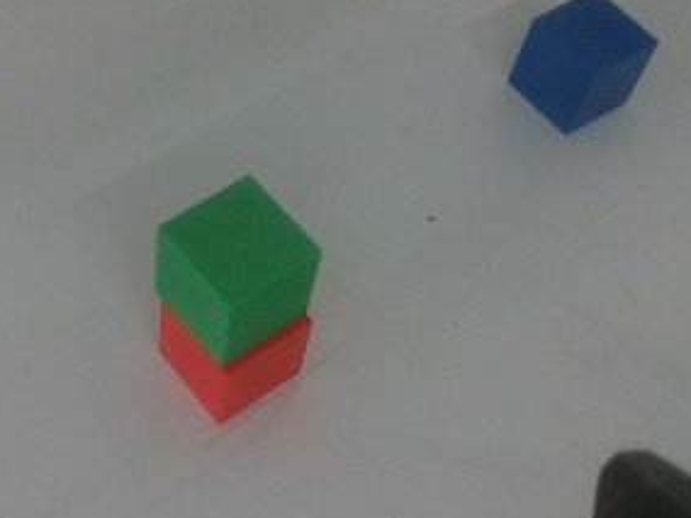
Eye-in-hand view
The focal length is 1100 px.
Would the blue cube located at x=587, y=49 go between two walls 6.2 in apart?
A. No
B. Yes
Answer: B. Yes
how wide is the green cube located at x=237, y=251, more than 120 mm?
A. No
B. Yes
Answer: A. No
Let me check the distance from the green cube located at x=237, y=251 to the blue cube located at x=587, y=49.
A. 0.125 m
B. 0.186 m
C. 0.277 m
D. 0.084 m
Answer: C. 0.277 m
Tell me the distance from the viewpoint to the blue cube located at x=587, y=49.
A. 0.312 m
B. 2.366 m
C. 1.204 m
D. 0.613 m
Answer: D. 0.613 m
